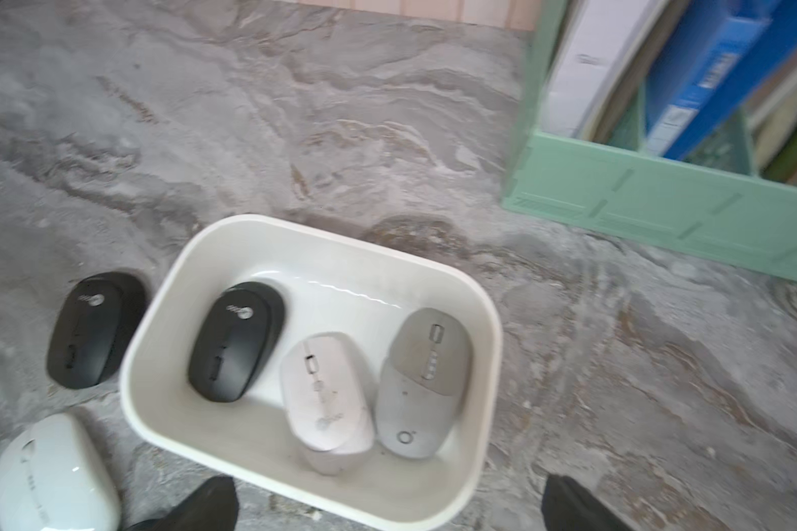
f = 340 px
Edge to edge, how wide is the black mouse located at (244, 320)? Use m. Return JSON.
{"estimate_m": 0.060}
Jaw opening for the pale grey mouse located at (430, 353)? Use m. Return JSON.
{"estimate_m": 0.064}
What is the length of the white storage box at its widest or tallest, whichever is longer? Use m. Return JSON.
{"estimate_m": 0.250}
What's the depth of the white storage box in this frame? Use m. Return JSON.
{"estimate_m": 0.318}
